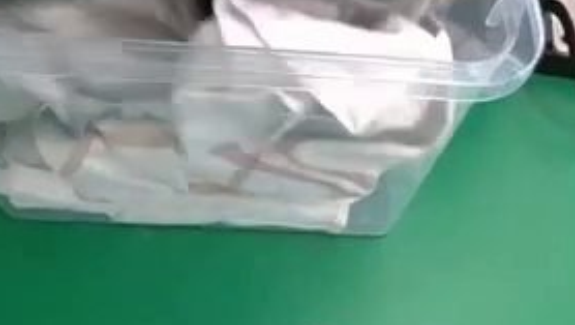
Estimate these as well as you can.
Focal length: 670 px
[request] What's the z-distance of the point at <137, 71> from the camera, in centimetres? Number only.
[reply] 23.3
[request] Can you see whether the point at <143, 282> or the point at <253, 44> is farther from the camera?
[reply] point at <143, 282>
[request] Who's closer to the camera, the point at <303, 247> or the point at <267, 141>?
[reply] point at <267, 141>
[request] From the point at <303, 247>, how far is the point at <46, 148>, in centimetres? Number only.
[reply] 13.9
[request] Any idea how far the point at <137, 71> is from the point at <267, 141>, in centimetres? Number only.
[reply] 7.0
